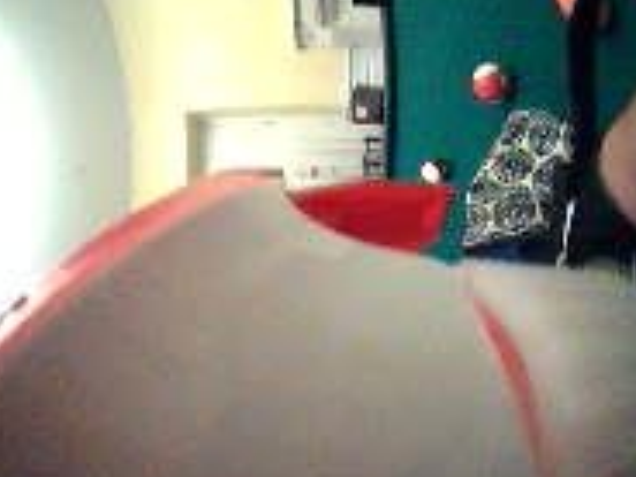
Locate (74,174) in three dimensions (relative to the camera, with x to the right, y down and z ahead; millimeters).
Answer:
(-2737, -771, 2271)

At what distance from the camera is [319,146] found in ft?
10.26

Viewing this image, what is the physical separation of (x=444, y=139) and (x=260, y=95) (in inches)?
103.74

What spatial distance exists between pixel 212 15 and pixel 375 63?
6.185 ft

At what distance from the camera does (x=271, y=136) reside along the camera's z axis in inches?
123.49

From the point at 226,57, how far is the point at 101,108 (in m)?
1.66

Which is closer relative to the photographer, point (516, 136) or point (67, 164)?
point (516, 136)

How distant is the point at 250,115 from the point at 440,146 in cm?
297.1

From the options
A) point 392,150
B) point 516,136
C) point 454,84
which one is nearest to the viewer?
point 516,136

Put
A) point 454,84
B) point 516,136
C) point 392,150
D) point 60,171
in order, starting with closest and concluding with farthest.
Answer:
point 516,136 → point 454,84 → point 392,150 → point 60,171

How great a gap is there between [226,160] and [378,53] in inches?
84.99

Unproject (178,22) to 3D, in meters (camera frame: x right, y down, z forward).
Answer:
(-1.580, -2.572, 2.342)

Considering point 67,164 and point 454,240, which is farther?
point 67,164

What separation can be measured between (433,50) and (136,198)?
3.77 m

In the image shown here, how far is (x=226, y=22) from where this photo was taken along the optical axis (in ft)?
7.73

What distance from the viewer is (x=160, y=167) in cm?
301.8

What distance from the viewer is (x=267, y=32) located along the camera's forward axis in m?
2.40

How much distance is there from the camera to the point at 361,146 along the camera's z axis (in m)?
3.09

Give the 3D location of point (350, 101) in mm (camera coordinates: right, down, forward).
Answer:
(351, -1420, 2608)

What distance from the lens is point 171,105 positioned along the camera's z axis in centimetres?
273.5

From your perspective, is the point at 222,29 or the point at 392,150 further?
the point at 222,29

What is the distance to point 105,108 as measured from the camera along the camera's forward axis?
2499 millimetres

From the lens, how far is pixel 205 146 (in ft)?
10.50
